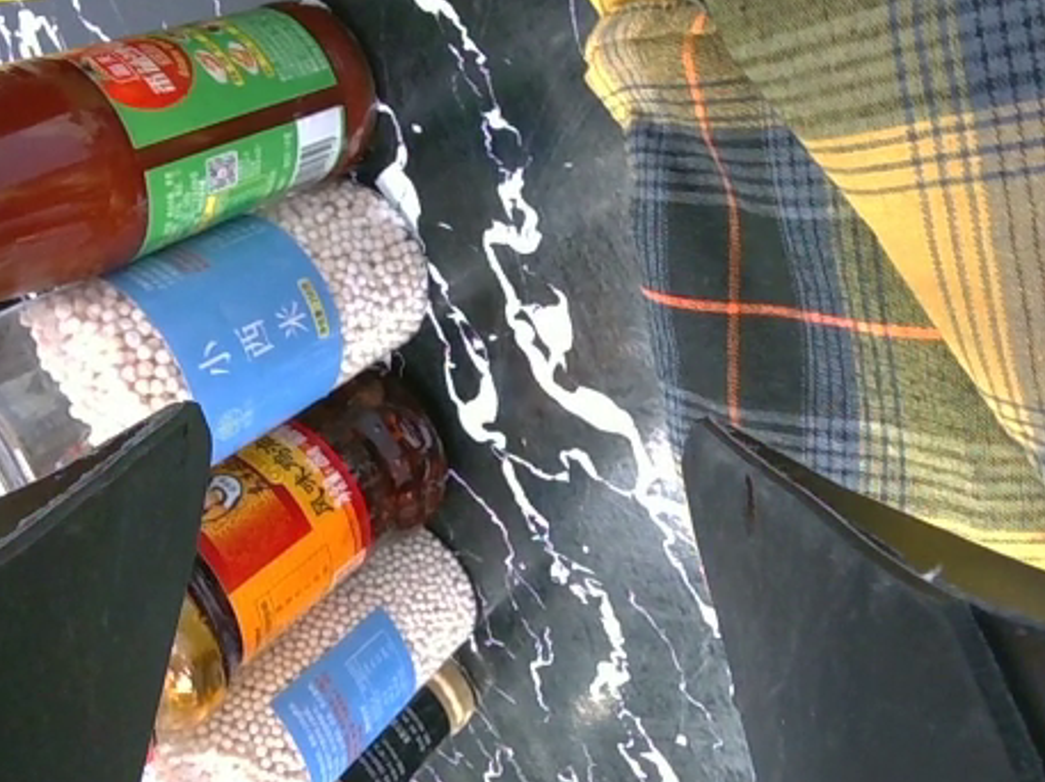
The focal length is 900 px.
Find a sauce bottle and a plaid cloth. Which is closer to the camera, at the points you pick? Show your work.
Sauce bottle: at (40, 172), depth ≈ 18.8 cm
Plaid cloth: at (879, 56), depth ≈ 13.0 cm
Compare the depths: 13.0 < 18.8
Answer: plaid cloth
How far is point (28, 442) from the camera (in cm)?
18.9
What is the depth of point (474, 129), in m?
0.244
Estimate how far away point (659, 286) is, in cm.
19.7
